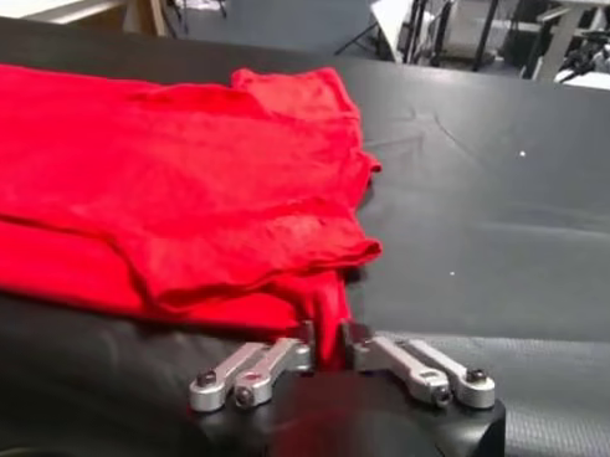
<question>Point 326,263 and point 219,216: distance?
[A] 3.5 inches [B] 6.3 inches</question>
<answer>[A]</answer>
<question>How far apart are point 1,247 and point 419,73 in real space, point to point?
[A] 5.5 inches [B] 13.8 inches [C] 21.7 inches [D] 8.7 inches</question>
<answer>[C]</answer>
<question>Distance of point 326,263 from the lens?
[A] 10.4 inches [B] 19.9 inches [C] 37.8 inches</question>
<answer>[A]</answer>
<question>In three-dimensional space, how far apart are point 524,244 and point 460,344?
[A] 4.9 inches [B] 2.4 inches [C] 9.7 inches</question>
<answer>[A]</answer>
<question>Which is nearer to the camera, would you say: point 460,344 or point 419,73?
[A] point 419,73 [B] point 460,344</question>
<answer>[B]</answer>
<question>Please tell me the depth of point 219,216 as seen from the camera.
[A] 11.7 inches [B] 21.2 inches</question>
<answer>[A]</answer>
